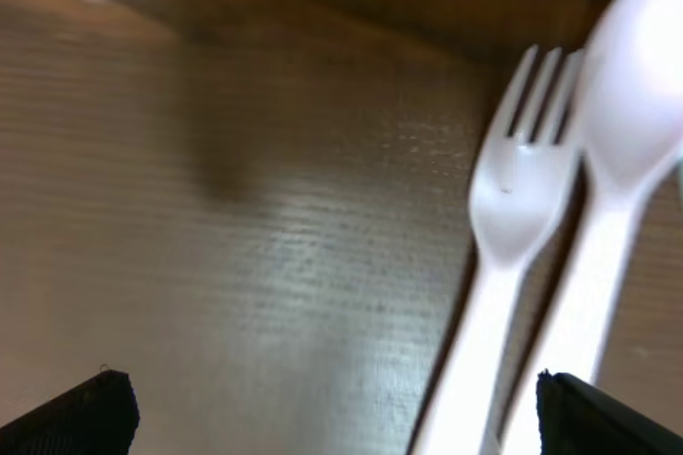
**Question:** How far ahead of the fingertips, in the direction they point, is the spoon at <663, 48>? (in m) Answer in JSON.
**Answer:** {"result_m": 0.050}

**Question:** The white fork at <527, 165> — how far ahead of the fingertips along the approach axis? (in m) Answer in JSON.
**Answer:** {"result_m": 0.053}

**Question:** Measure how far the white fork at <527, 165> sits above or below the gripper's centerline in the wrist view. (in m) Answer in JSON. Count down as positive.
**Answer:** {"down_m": -0.032}

